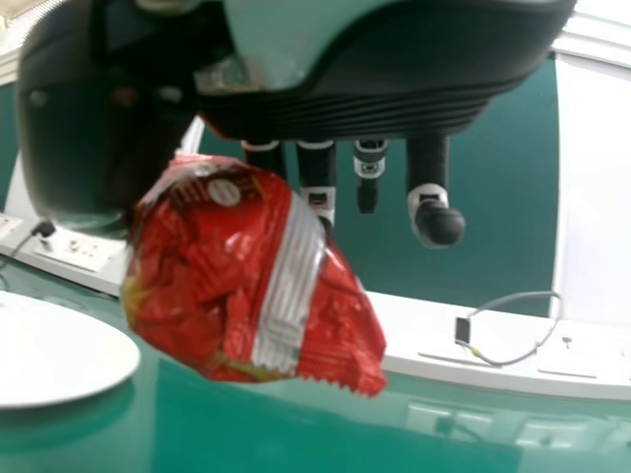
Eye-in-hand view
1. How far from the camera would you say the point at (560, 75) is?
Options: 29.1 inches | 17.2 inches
17.2 inches
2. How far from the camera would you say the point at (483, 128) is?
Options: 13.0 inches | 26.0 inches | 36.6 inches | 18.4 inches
18.4 inches
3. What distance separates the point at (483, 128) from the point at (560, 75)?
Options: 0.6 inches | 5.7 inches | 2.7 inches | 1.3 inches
5.7 inches
